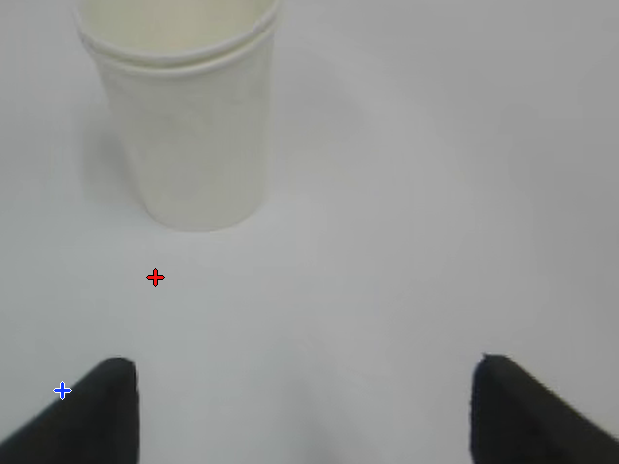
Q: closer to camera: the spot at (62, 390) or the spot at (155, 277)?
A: The spot at (62, 390).
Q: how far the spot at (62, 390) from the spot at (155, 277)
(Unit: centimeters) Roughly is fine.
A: ~5 cm.
